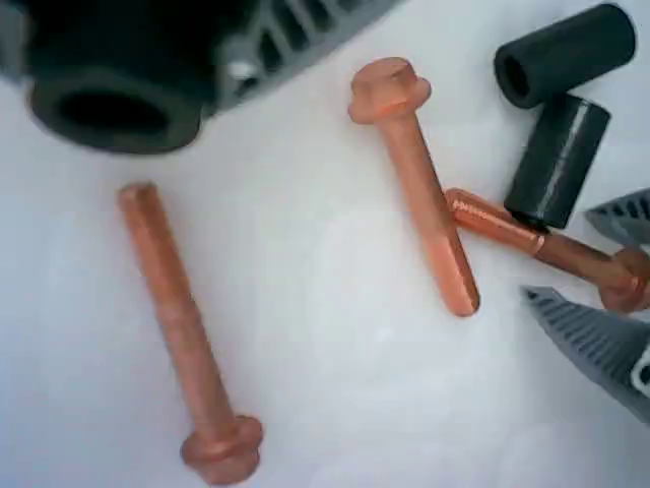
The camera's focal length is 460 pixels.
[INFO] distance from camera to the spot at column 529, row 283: 19 centimetres
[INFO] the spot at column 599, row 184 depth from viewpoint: 19 centimetres
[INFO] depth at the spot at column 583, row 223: 19 centimetres
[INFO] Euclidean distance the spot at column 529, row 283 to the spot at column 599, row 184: 5 centimetres
